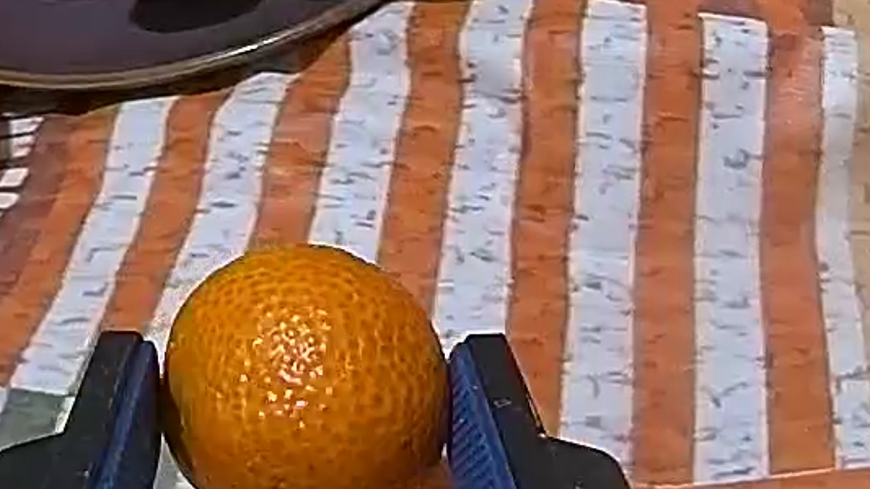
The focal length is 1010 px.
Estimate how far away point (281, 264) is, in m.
0.116
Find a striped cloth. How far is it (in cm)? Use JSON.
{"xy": [732, 181], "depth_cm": 17.6}
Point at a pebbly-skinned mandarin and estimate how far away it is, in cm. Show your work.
Location: (308, 390)
Edge pixels: (166, 393), (447, 393)
Apparent size = 447 - 166 = 281 px
Physical size ≈ 3.1 cm
Distance = focal length · physical size / apparent size = 1010 · 3.1 / 281 = 11.1 cm
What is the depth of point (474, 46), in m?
0.194
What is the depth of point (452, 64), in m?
0.196
